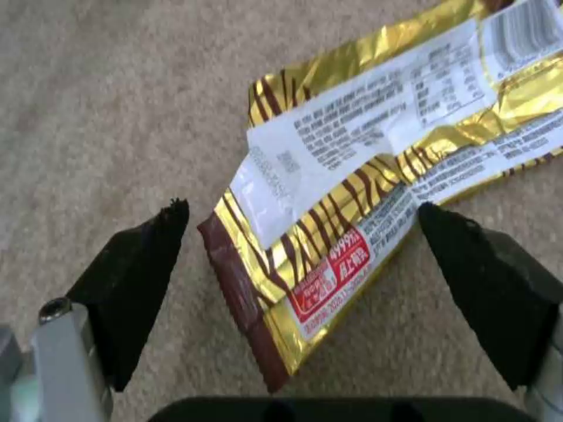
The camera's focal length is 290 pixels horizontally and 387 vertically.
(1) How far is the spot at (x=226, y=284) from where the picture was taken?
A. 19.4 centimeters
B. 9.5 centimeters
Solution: B.
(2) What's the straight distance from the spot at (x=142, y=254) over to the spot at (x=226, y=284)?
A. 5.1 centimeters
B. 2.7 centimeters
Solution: B.
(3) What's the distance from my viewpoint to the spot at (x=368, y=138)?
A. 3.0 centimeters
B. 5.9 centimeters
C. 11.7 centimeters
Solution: C.
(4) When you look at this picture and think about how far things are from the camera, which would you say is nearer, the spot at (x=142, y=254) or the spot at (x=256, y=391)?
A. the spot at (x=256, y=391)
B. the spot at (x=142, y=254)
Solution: B.
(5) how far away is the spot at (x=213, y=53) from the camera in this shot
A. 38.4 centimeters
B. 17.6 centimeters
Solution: B.
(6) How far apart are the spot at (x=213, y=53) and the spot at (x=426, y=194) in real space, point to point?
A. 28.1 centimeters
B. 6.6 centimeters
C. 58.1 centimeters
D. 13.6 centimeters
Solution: D.
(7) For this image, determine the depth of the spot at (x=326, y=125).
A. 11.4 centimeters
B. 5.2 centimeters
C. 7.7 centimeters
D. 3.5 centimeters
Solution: A.
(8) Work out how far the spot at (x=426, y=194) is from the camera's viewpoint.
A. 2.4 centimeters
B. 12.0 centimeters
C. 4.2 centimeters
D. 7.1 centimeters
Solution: B.
